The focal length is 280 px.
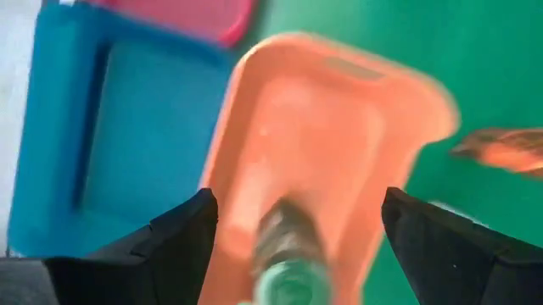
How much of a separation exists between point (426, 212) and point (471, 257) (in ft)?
0.062

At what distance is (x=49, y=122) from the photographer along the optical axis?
0.217 metres

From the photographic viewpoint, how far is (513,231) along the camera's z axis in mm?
275

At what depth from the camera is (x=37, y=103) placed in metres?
0.202

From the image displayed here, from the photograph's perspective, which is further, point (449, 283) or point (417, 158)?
point (417, 158)

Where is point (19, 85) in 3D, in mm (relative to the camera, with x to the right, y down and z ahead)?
(-227, -63, 243)

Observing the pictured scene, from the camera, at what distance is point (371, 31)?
9.62 inches

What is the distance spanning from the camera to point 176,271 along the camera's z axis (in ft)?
0.231

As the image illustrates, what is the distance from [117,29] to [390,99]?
0.217m

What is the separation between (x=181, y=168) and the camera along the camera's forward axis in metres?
0.258

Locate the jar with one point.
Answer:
(288,253)

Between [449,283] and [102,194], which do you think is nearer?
[449,283]

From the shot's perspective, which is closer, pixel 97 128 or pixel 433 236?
pixel 433 236

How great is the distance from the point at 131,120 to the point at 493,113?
338 mm

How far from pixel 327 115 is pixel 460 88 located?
0.415 feet

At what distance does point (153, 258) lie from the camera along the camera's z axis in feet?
0.197

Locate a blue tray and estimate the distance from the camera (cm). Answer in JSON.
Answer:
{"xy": [85, 145], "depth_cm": 25.3}

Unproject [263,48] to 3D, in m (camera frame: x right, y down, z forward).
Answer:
(-0.007, -0.067, 0.171)

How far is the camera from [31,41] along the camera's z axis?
0.236m
